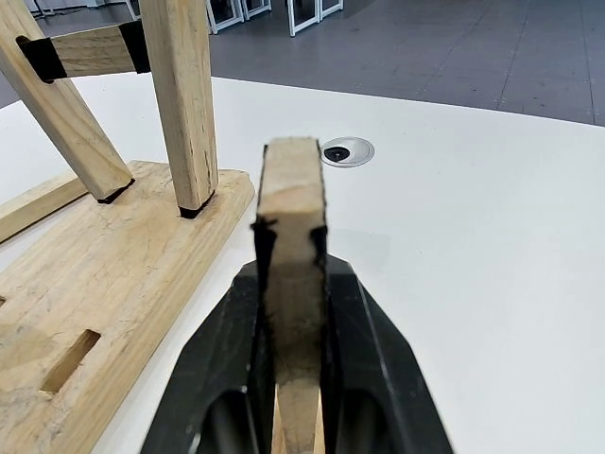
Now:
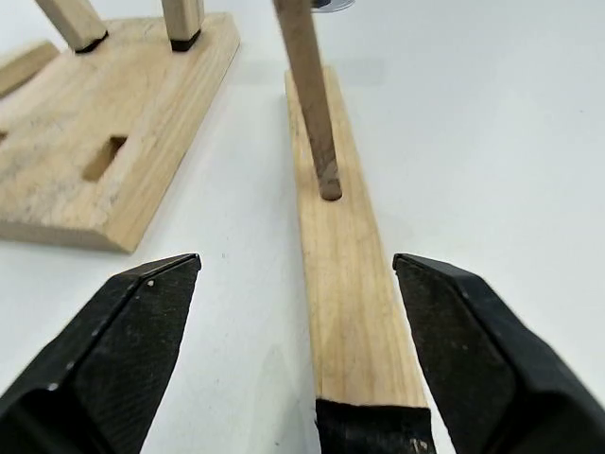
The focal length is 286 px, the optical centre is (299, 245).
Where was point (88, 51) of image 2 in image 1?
[108, 201]
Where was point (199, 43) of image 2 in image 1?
[209, 208]
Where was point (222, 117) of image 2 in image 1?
[215, 286]
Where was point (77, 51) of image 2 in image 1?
[99, 200]
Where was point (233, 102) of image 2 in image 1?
[230, 267]
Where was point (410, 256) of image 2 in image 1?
on the gripper
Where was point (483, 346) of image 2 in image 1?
on the gripper
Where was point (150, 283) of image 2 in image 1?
on the gripper
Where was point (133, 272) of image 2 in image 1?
on the gripper
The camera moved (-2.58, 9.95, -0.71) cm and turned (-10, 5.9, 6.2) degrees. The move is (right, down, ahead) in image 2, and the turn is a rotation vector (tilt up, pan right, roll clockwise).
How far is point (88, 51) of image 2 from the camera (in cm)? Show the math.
Same point in image 1: (108, 201)
Lens distortion: small
With the camera's turn undone = (108, 201) rotated by (10, -5.9, -6.2) degrees = (46, 168)
Disparity in y = 168 - 51 = 117 px
Pixels from centre = 168 - 245 = -77 px
Depth = (focal length × move down - pixels from centre × move ahead) / disparity = (286 × 9.95 - (-77) × (-0.71)) / 117 = (2845.7 - 54.67) / 117 = 2791.03 / 117 = 23.9 cm
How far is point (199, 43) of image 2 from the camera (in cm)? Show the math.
Same point in image 1: (209, 208)
Lens distortion: small
With the camera's turn undone = (209, 208) rotated by (10, -5.9, -6.2) degrees = (165, 166)
Disparity in y = 166 - 43 = 123 px
Pixels from centre = 166 - 245 = -79 px
Depth = (focal length × move down - pixels from centre × move ahead) / disparity = (286 × 9.95 - (-79) × (-0.71)) / 123 = (2845.7 - 56.09) / 123 = 2789.61 / 123 = 22.7 cm
